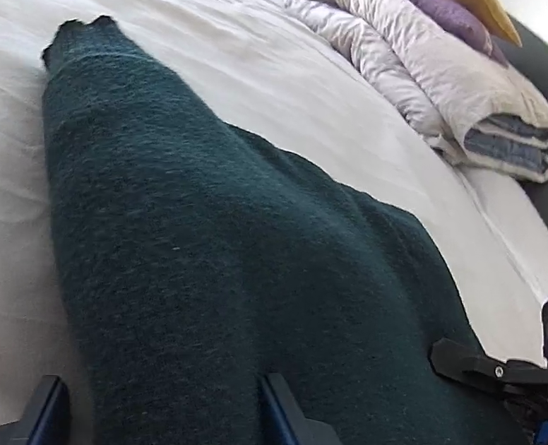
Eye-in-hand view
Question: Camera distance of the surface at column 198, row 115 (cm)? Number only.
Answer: 20.3

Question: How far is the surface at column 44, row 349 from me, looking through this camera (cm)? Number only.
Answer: 11.1

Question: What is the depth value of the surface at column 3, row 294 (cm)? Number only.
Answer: 11.2

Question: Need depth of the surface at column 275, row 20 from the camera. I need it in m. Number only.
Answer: 0.878

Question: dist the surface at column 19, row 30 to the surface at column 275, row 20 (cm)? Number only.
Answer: 74.4

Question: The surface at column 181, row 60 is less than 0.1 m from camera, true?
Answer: Nope.

